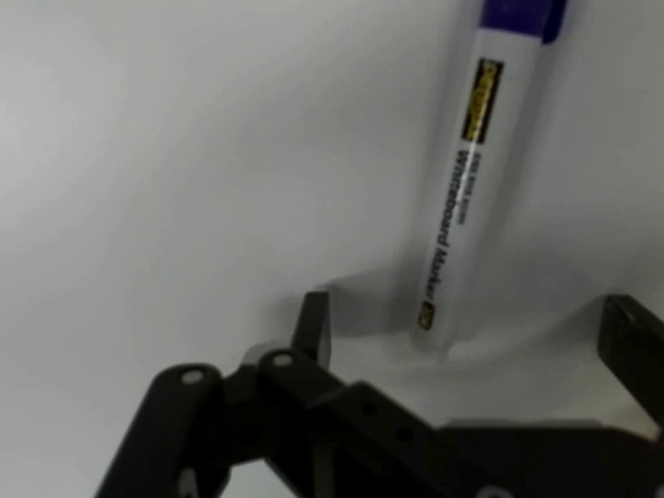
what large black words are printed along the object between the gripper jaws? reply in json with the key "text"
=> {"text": "Whiteboard Marker"}
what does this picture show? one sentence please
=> a white whiteboard marker with a purple cap lies on a plain pale surface, with black gripper parts at the bottom and right of the view.
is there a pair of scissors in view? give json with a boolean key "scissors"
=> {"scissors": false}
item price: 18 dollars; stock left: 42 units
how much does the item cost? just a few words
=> 18 dollars
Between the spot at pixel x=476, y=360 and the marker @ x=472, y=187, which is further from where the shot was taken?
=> spot at pixel x=476, y=360
